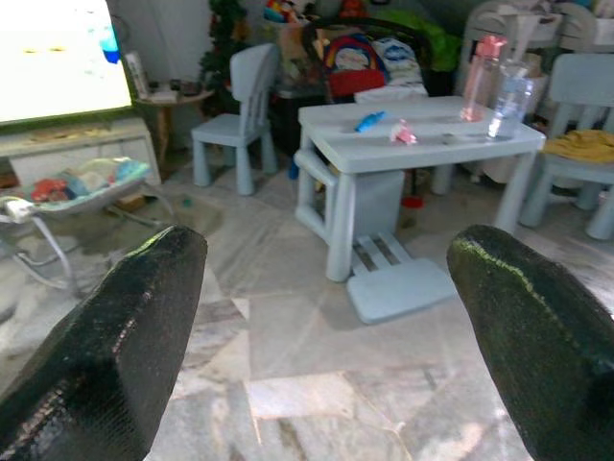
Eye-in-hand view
**Question:** how far is it point (92, 306) to point (106, 312)
Report lengths in cm. Number only.
**Answer:** 0.3

**Question:** Quick one: point (106, 312) nearer the lens than point (206, 430)? (Y/N)
**Answer:** Y

**Question:** If you measured from the camera, would point (330, 440) or point (336, 144) be closer?
**Answer:** point (330, 440)

**Question:** Which has the larger distance to the camera, point (92, 306) or point (322, 379)?
**Answer:** point (322, 379)

**Question:** From the camera, how far is point (426, 441)? Report lengths in cm. Number only.
**Answer:** 89.2

